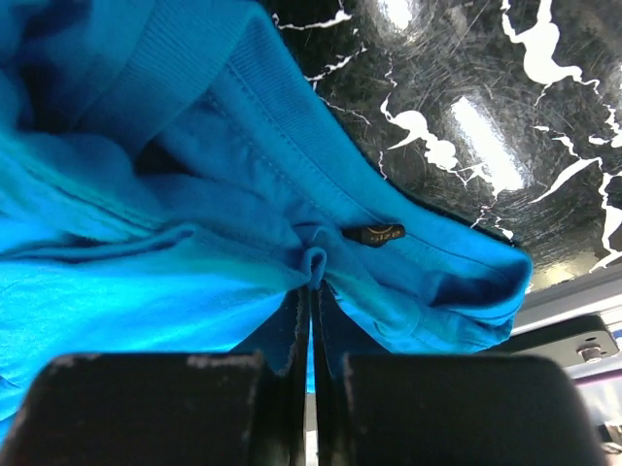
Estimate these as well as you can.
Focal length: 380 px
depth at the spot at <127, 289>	12.6 cm.
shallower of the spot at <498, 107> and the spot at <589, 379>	The spot at <498, 107>.
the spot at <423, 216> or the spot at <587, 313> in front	The spot at <423, 216>.
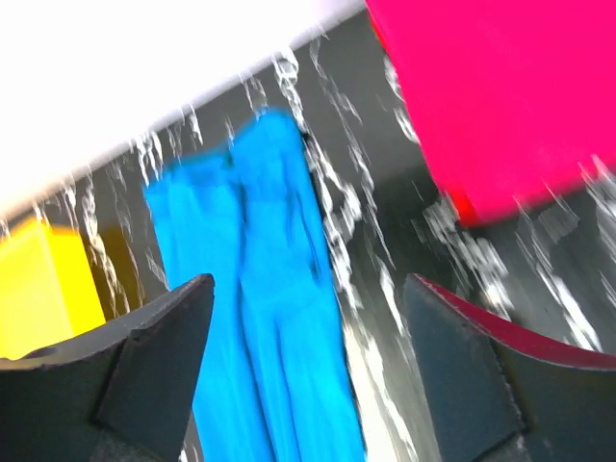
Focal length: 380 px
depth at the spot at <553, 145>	25.1 cm.
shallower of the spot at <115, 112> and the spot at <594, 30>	The spot at <594, 30>.
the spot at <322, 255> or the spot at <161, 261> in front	The spot at <322, 255>.
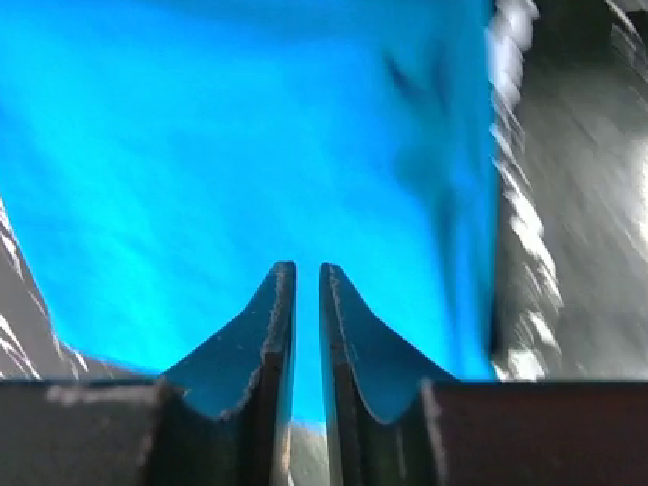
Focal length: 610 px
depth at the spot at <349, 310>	11.1 cm.
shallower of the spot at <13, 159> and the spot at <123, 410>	The spot at <123, 410>.
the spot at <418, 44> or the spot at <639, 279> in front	The spot at <418, 44>.
